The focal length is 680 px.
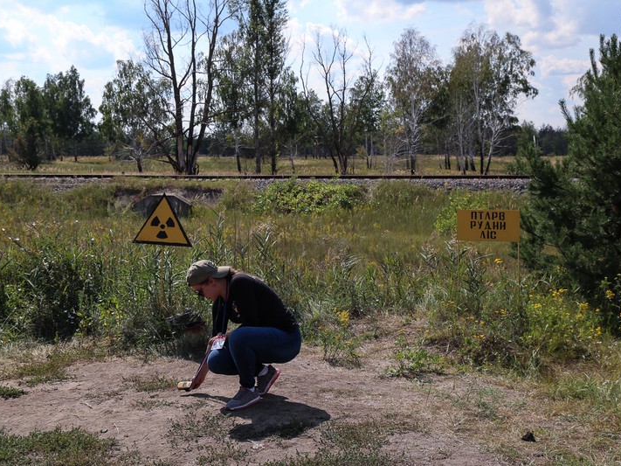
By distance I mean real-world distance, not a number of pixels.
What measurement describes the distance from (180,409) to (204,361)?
46 centimetres

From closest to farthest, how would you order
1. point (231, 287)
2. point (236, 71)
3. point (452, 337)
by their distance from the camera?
1. point (231, 287)
2. point (452, 337)
3. point (236, 71)

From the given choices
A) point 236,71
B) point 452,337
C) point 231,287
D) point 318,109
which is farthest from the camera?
point 318,109

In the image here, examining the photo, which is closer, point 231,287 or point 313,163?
point 231,287

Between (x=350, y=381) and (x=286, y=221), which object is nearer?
(x=350, y=381)

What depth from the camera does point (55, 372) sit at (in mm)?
6574

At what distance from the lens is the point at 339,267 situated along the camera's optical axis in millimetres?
9533

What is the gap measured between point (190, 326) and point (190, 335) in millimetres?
125

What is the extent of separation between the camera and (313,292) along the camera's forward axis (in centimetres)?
887

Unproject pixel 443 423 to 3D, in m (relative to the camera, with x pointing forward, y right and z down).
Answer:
(4.92, 0.97, 1.39)

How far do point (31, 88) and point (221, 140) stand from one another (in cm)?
2091

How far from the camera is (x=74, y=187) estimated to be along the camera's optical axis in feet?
65.4

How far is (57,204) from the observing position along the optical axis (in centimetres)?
1875

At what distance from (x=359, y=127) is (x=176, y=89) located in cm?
1122

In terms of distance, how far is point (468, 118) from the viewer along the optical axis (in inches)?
1855

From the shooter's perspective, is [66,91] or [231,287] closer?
[231,287]

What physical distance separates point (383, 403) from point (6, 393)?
3.25 meters

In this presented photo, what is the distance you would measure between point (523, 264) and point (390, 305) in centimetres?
214

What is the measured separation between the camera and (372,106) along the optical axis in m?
40.4

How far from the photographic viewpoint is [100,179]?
20.8 m

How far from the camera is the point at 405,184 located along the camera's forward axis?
1851 centimetres

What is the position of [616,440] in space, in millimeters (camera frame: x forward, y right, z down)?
(4535, 2067, 1400)

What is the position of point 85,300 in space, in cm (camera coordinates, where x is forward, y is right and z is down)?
(842, -278, 83)
